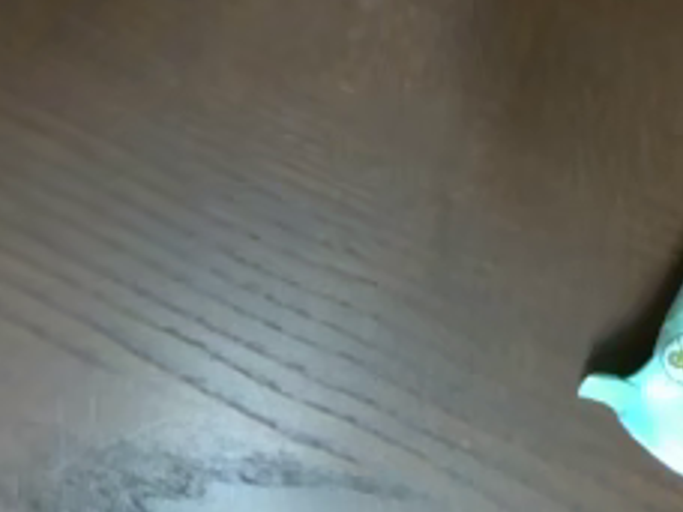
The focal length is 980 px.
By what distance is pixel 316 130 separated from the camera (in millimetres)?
266

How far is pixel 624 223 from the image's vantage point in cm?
25.9

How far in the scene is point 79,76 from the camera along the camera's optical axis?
27.1 cm

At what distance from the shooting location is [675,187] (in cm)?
25.6

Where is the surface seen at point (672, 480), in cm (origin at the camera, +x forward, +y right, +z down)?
(26.5, 9.4, 6.4)

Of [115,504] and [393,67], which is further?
[115,504]

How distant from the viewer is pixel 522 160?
26.0cm

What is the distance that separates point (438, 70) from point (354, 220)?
4.6 cm

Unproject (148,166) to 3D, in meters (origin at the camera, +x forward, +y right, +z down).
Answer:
(0.272, -0.048, -0.024)

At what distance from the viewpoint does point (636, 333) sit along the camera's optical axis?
0.262m

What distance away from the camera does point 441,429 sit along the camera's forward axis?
27.1 centimetres

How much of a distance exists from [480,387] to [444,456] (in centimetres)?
2.2

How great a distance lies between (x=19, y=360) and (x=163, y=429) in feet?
0.134

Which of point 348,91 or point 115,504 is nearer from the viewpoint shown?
point 348,91

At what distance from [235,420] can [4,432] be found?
0.059 metres

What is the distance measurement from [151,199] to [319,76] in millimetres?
54

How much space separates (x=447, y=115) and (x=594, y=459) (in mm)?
104

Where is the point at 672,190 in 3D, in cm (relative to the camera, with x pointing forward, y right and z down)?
(25.6, 9.0, -1.8)

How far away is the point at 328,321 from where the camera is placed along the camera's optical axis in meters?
0.271

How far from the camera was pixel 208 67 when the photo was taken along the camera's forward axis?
0.267 meters
